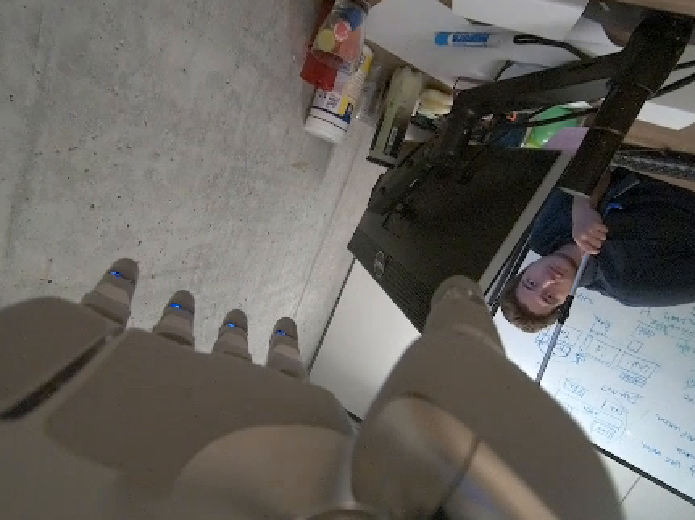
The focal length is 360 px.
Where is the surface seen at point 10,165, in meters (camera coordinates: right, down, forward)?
(-0.357, -0.093, 0.338)

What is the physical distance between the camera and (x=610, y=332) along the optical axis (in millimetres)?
1724

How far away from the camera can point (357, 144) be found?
139.8 centimetres

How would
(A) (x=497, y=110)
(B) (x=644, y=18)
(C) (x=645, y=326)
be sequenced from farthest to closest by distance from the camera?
1. (C) (x=645, y=326)
2. (A) (x=497, y=110)
3. (B) (x=644, y=18)

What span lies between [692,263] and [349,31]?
3.866ft

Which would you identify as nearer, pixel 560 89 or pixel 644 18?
pixel 644 18

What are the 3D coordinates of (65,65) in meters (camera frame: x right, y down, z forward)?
(-0.304, -0.194, 0.354)

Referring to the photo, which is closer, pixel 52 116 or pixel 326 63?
pixel 52 116

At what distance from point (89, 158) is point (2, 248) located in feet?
0.452

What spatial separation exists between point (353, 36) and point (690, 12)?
452 mm

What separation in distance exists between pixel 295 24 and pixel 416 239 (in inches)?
19.03

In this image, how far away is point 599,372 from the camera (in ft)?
5.726

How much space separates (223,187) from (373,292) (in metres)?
1.643

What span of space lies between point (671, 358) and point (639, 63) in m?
1.742

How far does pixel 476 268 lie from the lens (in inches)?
26.13

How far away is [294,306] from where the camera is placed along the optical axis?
1509 millimetres

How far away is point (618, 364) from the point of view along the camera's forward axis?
5.658 feet

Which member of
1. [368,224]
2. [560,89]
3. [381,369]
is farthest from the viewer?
[381,369]

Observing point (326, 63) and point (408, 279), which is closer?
point (326, 63)

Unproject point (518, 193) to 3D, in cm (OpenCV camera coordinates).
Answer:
(28.5, -10.3, 65.6)

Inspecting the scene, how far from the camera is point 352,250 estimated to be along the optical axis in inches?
43.84

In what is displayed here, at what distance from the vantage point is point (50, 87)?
349mm

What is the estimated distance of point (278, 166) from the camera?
0.885m
